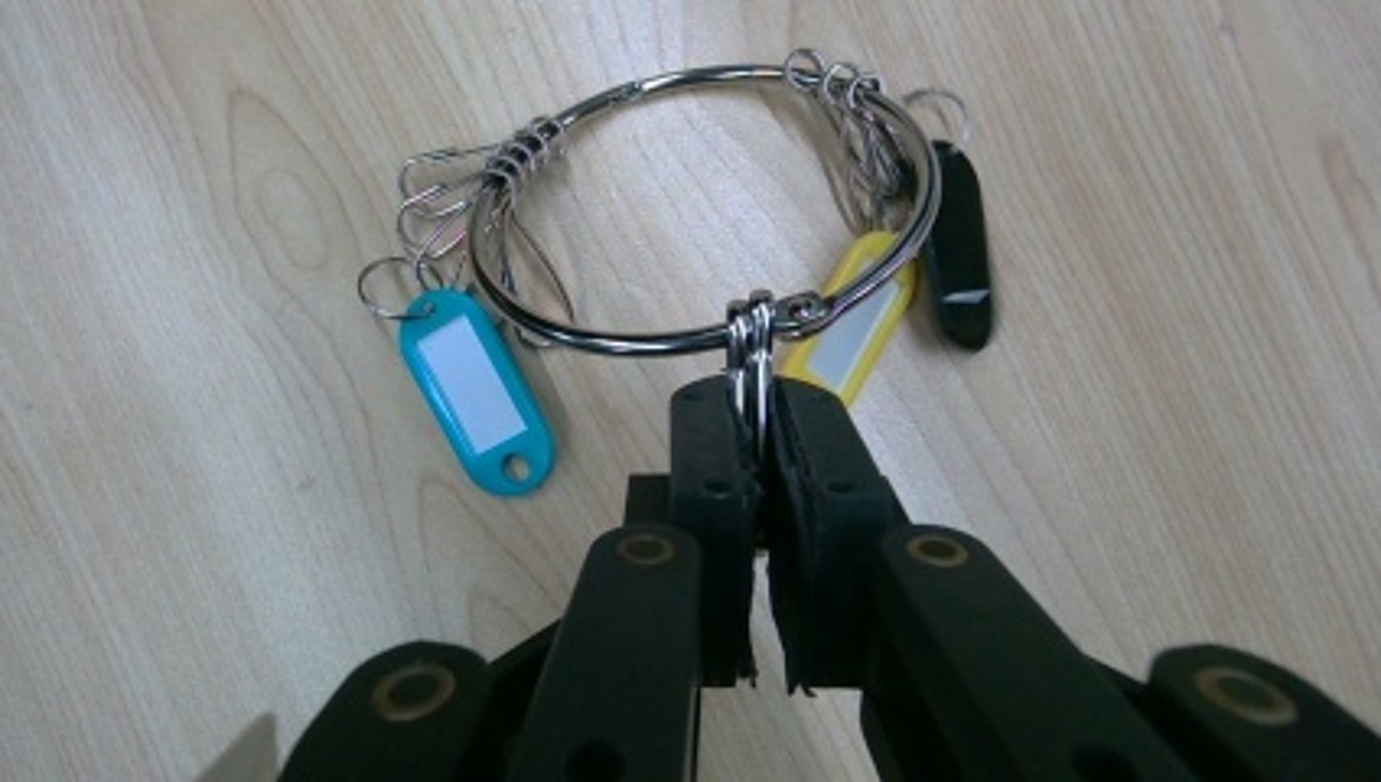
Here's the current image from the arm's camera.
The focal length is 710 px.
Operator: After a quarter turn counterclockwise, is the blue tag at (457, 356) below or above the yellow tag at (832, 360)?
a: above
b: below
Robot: b
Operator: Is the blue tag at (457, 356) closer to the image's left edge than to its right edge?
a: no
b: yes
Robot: b
